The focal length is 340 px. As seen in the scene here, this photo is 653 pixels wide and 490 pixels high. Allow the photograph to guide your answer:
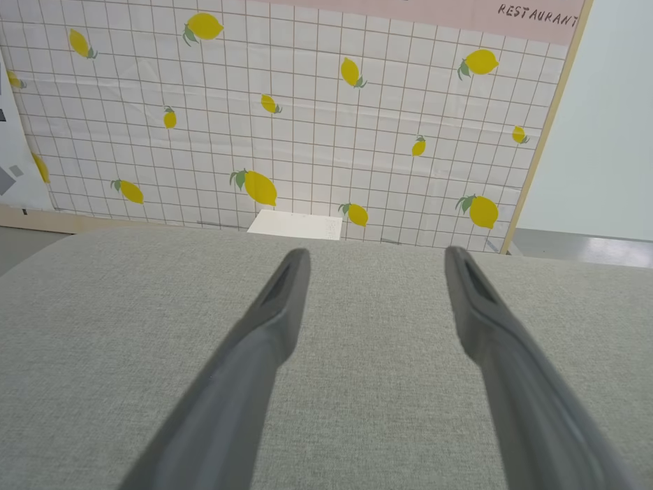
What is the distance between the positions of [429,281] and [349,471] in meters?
0.190

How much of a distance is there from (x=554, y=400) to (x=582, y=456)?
10 mm

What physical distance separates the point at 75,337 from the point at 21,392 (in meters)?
0.046

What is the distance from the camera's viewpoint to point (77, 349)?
254 millimetres

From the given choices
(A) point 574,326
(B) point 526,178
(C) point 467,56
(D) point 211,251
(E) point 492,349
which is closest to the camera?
(E) point 492,349

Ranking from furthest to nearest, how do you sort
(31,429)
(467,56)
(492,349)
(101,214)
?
(101,214), (467,56), (31,429), (492,349)

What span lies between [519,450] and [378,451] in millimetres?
155

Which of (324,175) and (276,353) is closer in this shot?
(276,353)

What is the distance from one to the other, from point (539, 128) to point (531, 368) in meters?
0.843

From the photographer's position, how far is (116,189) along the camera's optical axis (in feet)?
3.016

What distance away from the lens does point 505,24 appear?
63.4 cm

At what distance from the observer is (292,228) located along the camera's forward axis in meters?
0.836

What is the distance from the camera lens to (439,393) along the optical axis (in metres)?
0.221

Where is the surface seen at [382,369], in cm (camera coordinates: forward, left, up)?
(23.7, -3.8, -8.6)

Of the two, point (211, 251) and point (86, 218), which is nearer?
point (211, 251)

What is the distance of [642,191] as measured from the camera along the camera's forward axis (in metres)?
0.926

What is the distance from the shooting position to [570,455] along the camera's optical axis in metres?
0.051

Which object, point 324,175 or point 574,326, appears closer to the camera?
point 574,326

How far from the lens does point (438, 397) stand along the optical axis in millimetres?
219

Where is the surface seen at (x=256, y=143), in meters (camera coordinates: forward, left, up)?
(0.817, 0.163, 0.238)

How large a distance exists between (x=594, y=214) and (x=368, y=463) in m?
1.158

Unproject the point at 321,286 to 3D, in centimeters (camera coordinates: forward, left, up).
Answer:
(31.7, 0.4, -3.8)

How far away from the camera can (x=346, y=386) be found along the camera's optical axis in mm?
227
